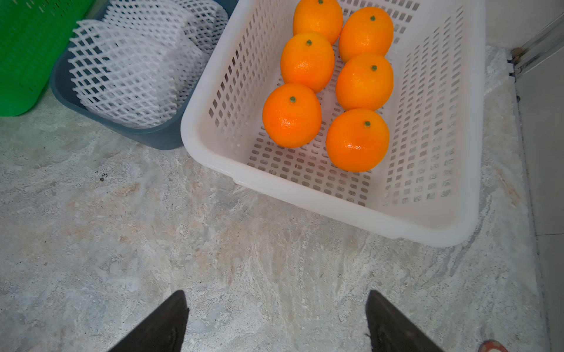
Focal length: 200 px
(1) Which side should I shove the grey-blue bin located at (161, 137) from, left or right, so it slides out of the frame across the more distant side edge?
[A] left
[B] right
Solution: [A]
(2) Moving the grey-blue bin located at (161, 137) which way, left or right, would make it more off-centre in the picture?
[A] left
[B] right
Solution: [A]
